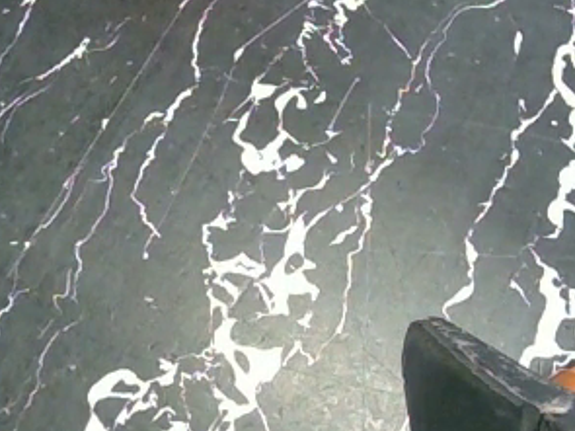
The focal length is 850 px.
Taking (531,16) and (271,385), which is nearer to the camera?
(271,385)

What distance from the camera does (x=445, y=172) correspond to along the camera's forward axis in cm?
34.5

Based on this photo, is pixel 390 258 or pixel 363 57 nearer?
pixel 390 258

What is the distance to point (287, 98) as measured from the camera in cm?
35.1

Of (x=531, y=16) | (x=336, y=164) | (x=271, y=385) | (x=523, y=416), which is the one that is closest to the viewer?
(x=523, y=416)

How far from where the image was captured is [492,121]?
0.352 m

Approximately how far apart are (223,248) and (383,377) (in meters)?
0.078

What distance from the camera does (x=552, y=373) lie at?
324 mm

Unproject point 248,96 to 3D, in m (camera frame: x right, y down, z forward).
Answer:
(-0.017, -0.049, 0.351)

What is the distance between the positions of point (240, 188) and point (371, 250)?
5.7 cm

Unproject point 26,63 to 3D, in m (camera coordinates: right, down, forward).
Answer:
(-0.111, -0.065, 0.351)

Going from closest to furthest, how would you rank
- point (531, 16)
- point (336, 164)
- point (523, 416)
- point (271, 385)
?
point (523, 416) → point (271, 385) → point (336, 164) → point (531, 16)

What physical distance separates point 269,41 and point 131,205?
0.299ft

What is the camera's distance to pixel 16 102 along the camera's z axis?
1.136ft

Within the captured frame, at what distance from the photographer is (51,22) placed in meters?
0.357

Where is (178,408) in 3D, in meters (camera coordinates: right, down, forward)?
(-0.041, 0.073, 0.314)

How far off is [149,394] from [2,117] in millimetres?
131

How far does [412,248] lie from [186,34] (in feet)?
0.427

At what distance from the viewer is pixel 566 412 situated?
0.100 meters

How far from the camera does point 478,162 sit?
0.347 metres

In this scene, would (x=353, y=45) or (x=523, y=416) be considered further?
(x=353, y=45)

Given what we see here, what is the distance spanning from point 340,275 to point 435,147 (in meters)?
0.066

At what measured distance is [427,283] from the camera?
0.332 meters
